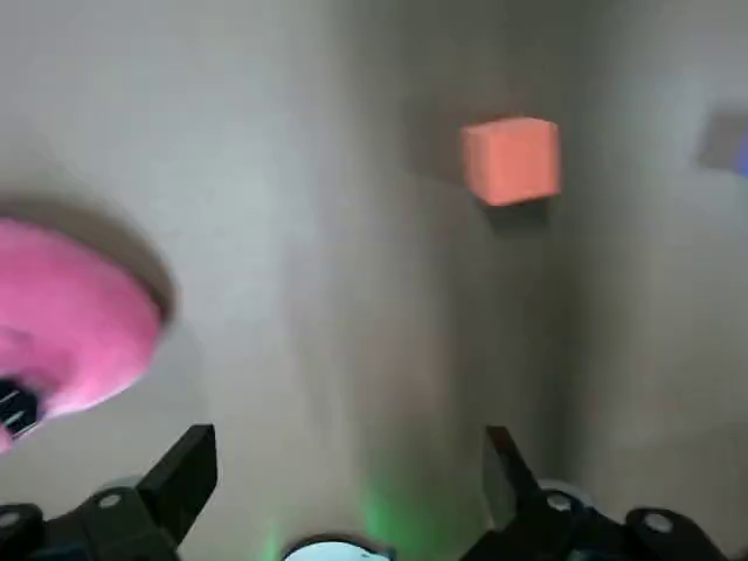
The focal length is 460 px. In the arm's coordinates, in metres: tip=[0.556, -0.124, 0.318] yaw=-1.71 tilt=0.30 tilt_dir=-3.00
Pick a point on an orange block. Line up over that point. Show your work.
Orange block: pixel (511, 159)
Spot straight below the gripper: (344, 208)
Error right in the picture: about 0.144 m
Error up in the picture: about 0.053 m
Picture right, in the arm's axes = (cos(yaw), sin(yaw)) = (cos(-1.71), sin(-1.71)) = (-0.139, -0.990)
Picture up, in the arm's axes = (-sin(yaw), cos(yaw)) = (0.990, -0.139)
Move = error right * picture right + error up * picture up = 0.144 * (-0.139, -0.990) + 0.053 * (0.990, -0.139) = (0.032, -0.150) m
Goal = tip + move = (0.556, -0.124) + (0.032, -0.150) = (0.588, -0.274) m
Length of the move = sqrt(0.032^2 + (-0.150)^2) = 0.153 m
Already lined up (within 0.02 m)? 0.153 >= 0.02, so no
